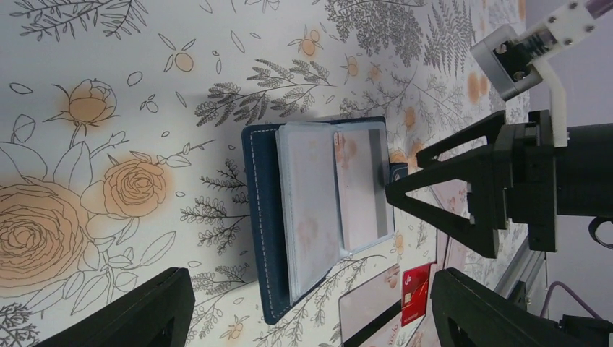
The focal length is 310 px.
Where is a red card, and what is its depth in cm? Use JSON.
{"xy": [416, 277], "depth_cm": 31.7}
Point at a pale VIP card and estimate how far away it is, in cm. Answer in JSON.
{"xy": [364, 217], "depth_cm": 23.5}
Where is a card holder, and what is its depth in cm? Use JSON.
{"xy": [258, 135], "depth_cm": 15.0}
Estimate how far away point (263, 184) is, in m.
0.15
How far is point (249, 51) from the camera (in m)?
0.18
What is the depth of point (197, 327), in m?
0.16
